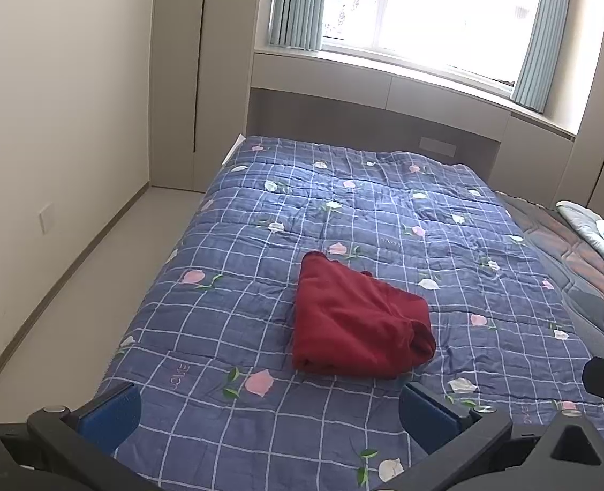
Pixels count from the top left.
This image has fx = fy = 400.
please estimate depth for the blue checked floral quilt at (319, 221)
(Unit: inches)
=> I'd say 41.9 in.
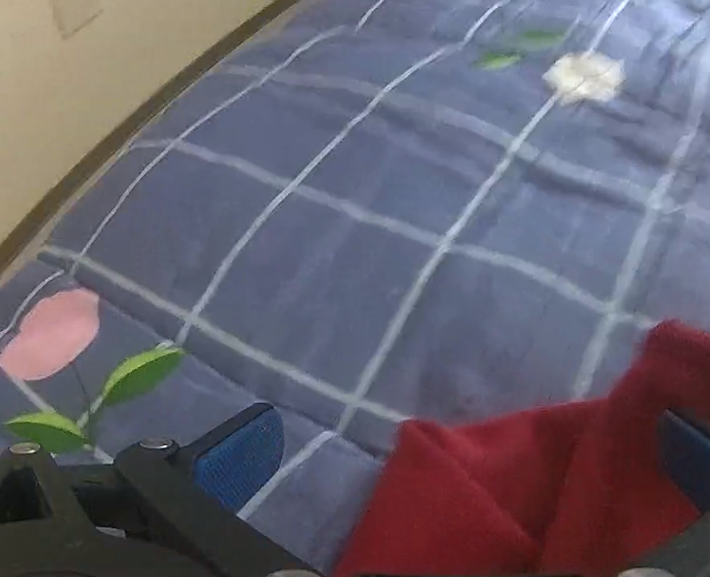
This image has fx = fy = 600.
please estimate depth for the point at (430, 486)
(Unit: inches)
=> I'd say 6.1 in.
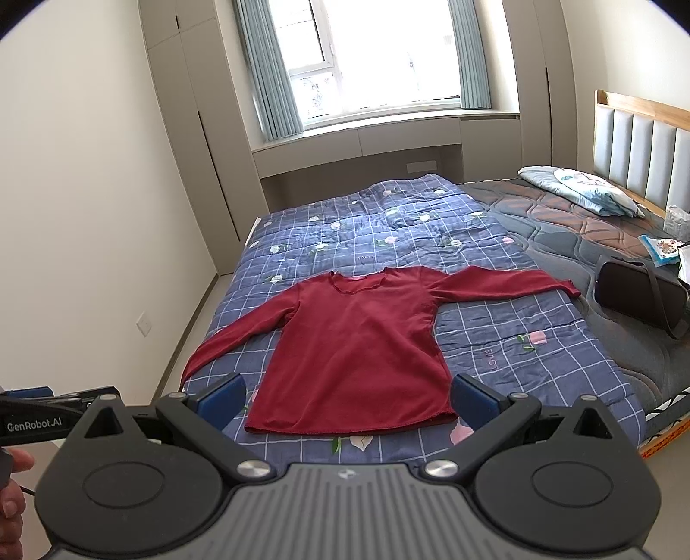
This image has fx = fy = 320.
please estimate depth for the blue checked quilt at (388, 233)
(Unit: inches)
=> I'd say 45.9 in.
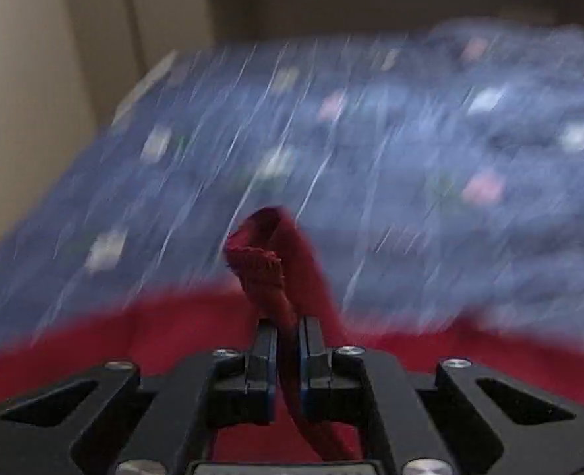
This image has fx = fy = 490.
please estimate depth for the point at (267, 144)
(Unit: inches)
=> I'd say 25.6 in.
